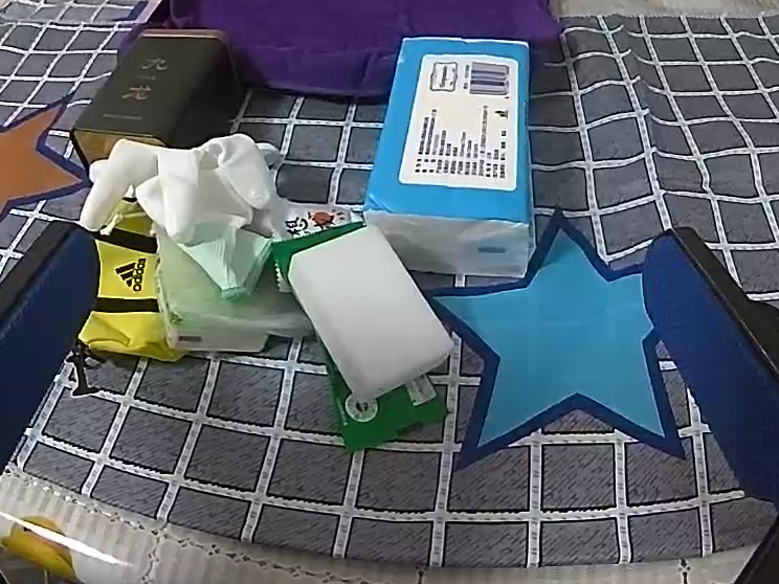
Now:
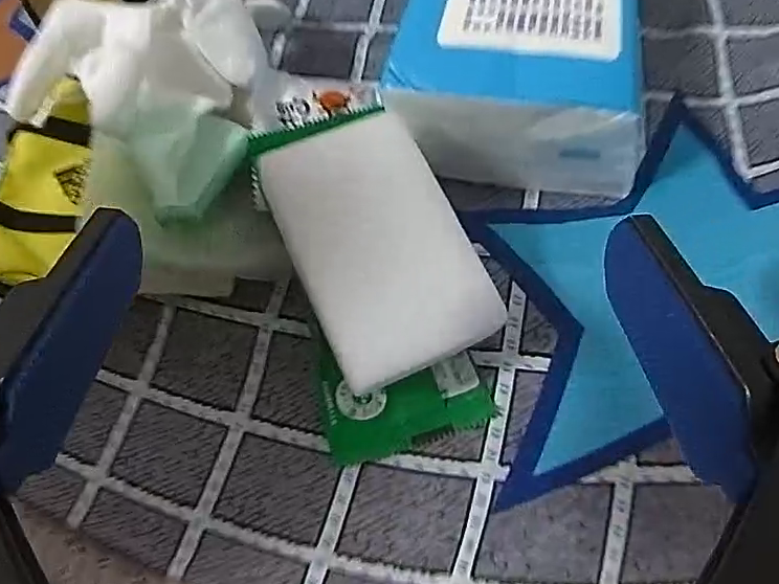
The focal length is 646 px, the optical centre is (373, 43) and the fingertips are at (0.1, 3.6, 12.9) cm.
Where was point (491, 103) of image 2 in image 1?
[434, 219]
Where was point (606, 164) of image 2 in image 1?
[509, 256]
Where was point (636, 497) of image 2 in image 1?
[544, 453]
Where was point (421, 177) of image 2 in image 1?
[396, 267]
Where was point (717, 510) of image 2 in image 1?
[599, 460]
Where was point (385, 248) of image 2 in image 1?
[376, 313]
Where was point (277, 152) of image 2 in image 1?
[300, 253]
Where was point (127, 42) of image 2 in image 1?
[181, 177]
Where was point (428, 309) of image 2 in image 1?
[407, 350]
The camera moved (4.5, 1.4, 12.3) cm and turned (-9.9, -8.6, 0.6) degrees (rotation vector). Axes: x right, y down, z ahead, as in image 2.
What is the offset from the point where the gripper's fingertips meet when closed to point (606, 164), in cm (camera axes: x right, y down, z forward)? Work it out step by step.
In image 1: (509, 256)
Lens distortion: too large to triangulate
Depth ~ 21.3 cm
Right of the camera ~ 8.2 cm
Down from the camera ~ 4.2 cm
Offset = (right, down, depth) - fingertips = (8.2, 4.2, 21.3) - (0.1, 3.6, 12.9) = (8.1, 0.6, 8.4) cm
Would the fingertips close on that exact spot? no
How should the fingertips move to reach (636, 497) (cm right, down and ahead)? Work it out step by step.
In image 1: (544, 453)
Lens distortion: large, but it has little effect on this depth
Corrected for the turn = (544, 453) rotated by (9.9, 8.6, -0.6) degrees = (636, 324)
Disparity in y = 324 - 497 = -173 px
Pixels from centre = 324 - 43 = 281 px
Depth = (focal length * move down - pixels from centre * move ahead) / disparity = (646 * 1.4 - 281 * 12.3) / (-173) = (904.4 - 3456.3) / (-173) = -2551.9 / (-173) = 14.8 cm
Right of the camera ~ 8.0 cm
Down from the camera ~ 13.8 cm
Offset = (right, down, depth) - fingertips = (8.0, 13.8, 14.8) - (0.1, 3.6, 12.9) = (7.9, 10.2, 1.9) cm
Would the fingertips close on that exact spot? no
